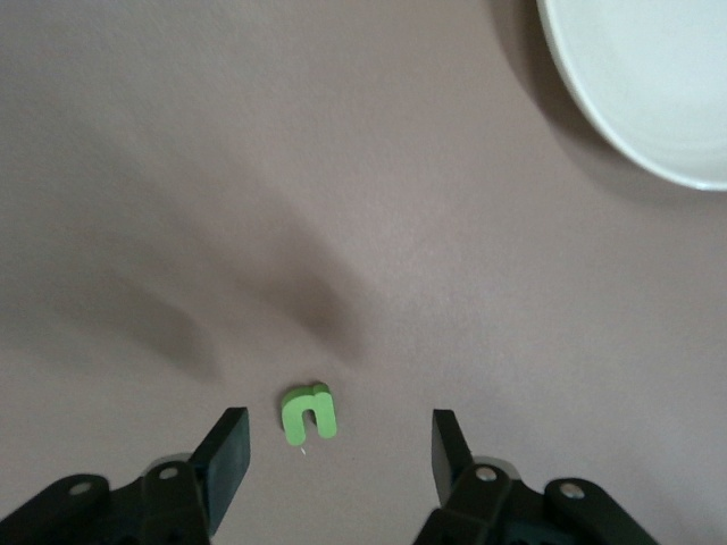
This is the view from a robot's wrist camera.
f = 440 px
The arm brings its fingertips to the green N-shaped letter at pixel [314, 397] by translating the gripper 1.3 cm to the left, 0.6 cm up and 3.2 cm forward.
